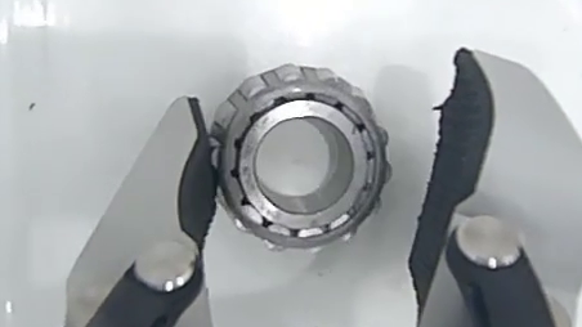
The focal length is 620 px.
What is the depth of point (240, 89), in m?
0.12
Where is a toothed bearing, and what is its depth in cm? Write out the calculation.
Pixel: (303, 158)
Edges: (291, 64), (313, 247)
Span in the image = sqrt((313 - 291)**2 + (247 - 64)**2) = 184 px
Physical span ~ 3.6 cm
Depth = focal length * physical span / span in the image = 620 * 3.6 / 184 = 12.1 cm
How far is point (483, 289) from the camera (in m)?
0.08
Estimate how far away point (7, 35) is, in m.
0.13
